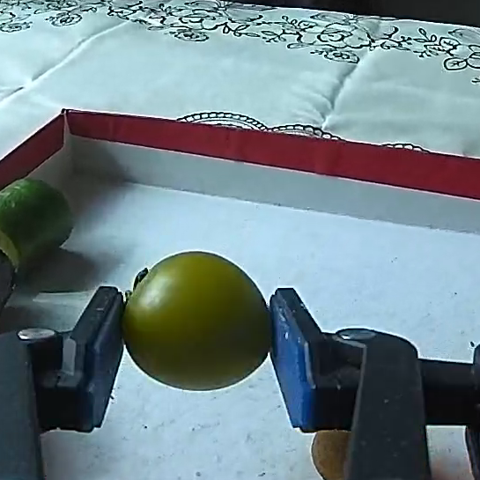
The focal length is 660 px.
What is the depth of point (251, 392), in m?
0.203
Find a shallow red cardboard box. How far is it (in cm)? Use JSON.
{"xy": [379, 167], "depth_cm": 27.9}
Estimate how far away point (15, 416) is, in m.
0.073
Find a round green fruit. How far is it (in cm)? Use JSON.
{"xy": [194, 321], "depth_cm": 12.3}
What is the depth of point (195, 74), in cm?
44.2
